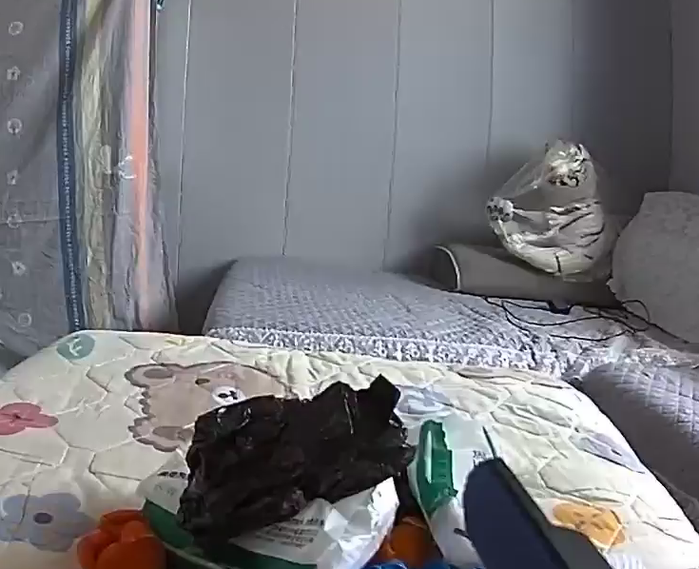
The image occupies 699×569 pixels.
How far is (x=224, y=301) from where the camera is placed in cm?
151.0

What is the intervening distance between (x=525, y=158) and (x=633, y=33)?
2.817ft

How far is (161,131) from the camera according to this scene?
203.5 centimetres

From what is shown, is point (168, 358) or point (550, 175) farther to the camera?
point (550, 175)

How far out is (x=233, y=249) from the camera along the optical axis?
7.133 feet

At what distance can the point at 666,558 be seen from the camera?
14.49 inches

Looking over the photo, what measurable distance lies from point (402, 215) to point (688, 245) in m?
1.102

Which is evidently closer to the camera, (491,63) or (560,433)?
(560,433)

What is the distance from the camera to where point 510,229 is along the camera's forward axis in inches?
81.53

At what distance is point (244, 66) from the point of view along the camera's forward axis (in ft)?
6.695

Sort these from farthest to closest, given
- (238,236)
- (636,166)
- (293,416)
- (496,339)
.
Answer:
(636,166)
(238,236)
(496,339)
(293,416)

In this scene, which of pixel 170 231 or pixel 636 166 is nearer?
pixel 170 231

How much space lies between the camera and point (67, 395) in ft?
1.870

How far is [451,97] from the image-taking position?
86.61 inches

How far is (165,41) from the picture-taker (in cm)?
196.9

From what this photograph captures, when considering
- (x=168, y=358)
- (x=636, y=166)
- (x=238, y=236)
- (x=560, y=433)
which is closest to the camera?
(x=560, y=433)

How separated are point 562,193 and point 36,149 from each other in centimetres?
178.7

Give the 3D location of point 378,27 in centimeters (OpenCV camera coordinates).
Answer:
(14.3, -97.9, 209.6)

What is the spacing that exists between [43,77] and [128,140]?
12.98 inches

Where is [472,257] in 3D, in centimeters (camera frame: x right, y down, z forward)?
(44.2, -9.7, 206.7)

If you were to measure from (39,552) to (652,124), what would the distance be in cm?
276.5

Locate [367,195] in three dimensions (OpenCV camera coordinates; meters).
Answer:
(0.074, -0.337, 2.222)

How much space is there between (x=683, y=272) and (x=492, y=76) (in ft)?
3.435
